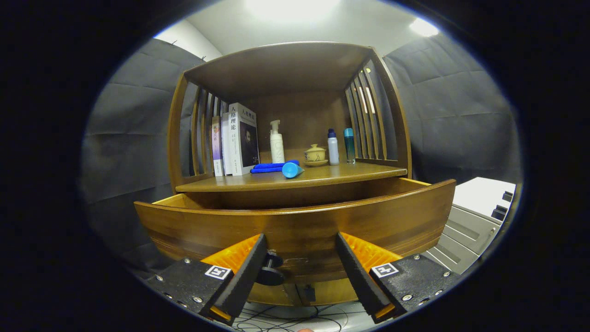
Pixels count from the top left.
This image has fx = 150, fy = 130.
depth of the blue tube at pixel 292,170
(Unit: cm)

29.0

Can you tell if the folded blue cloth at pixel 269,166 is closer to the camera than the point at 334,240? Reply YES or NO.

NO

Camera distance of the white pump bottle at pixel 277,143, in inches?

19.7

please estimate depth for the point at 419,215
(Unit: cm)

13.7

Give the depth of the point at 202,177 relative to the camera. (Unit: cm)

38.9

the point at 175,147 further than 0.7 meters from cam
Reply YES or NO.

NO

